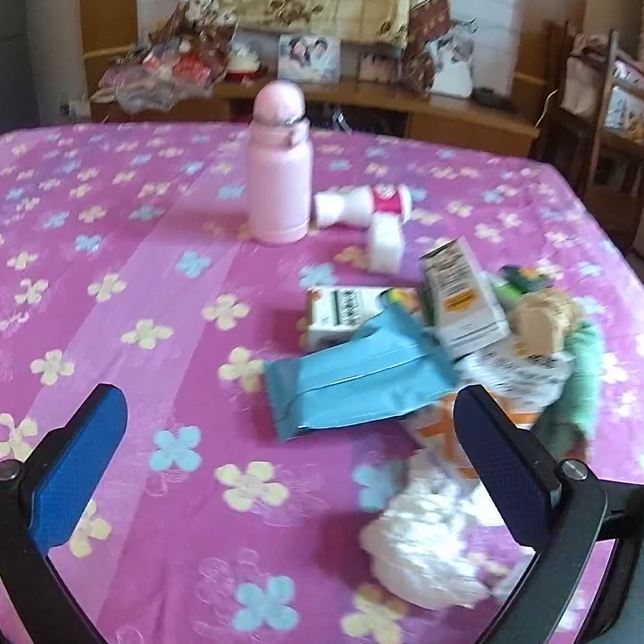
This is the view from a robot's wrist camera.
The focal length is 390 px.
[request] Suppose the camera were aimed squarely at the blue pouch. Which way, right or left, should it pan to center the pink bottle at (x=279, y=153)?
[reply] Left
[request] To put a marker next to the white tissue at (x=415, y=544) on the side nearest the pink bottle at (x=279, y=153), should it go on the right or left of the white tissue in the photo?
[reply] Left
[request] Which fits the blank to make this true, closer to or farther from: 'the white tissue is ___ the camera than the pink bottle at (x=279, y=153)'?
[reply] Closer to
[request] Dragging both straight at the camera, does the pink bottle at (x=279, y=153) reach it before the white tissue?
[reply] No
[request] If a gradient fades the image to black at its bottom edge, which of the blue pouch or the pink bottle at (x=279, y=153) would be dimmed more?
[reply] The blue pouch
